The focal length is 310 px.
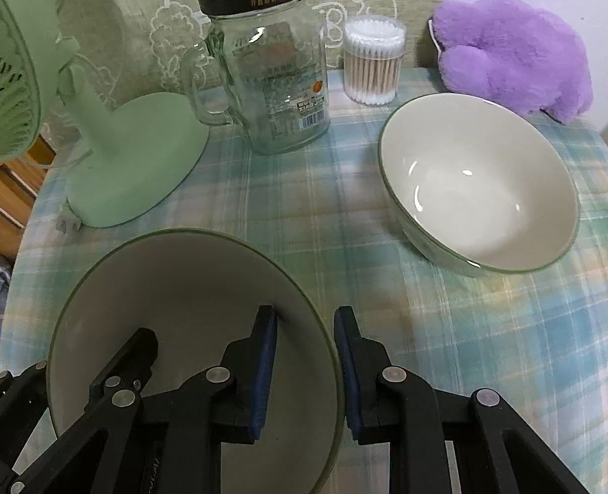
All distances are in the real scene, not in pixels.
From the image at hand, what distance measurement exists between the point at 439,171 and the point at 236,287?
14.7 cm

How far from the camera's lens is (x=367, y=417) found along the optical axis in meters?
0.067

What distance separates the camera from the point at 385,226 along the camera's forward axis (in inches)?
8.18

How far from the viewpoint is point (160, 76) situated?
0.949 ft

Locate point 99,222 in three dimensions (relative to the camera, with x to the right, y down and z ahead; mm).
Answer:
(-184, -21, 234)

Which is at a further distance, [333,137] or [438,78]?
[438,78]

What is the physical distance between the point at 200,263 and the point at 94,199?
184 mm

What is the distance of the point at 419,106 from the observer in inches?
6.53

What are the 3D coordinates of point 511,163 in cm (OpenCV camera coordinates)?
(13.9, -5.5, 16.8)

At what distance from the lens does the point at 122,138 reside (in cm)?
24.6

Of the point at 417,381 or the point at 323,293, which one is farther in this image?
the point at 323,293

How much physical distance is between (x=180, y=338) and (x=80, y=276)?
150mm

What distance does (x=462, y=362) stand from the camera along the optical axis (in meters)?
0.161

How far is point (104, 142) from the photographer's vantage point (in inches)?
9.12

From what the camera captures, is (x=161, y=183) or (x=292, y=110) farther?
(x=161, y=183)

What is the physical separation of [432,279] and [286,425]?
0.127m

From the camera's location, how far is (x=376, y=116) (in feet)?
0.846
